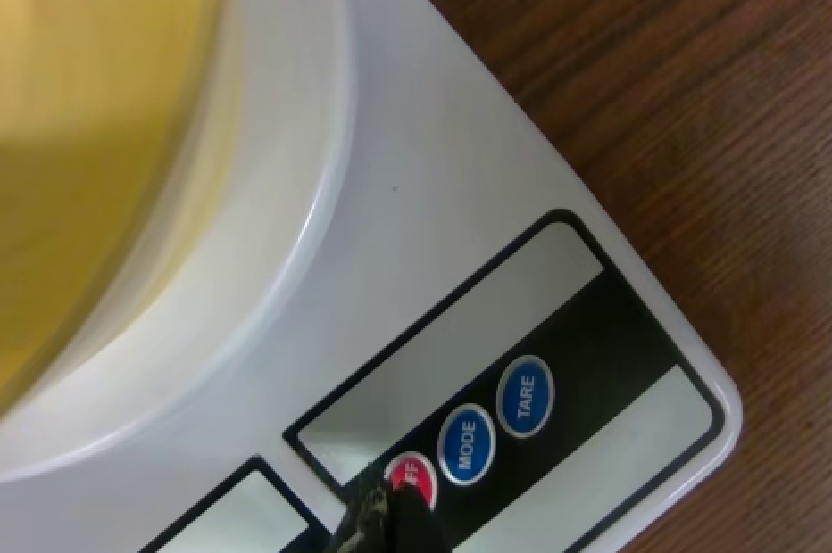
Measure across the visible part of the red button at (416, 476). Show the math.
Physical size ≈ 1.0 cm
Endpoints: (391, 462), (437, 487)
Apparent size = √((437 - 391)² + (487 - 462)²) = 52 px
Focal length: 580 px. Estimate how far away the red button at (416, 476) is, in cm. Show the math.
Depth = focal length × physical size / apparent size = 580 × 1.0 / 52 = 11.2 cm
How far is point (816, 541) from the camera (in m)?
0.129
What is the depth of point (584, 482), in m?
0.113
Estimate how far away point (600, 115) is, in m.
0.130
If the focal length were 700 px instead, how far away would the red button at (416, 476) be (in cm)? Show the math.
Depth = focal length × physical size / apparent size = 700 × 1.0 / 52 = 13.5 cm
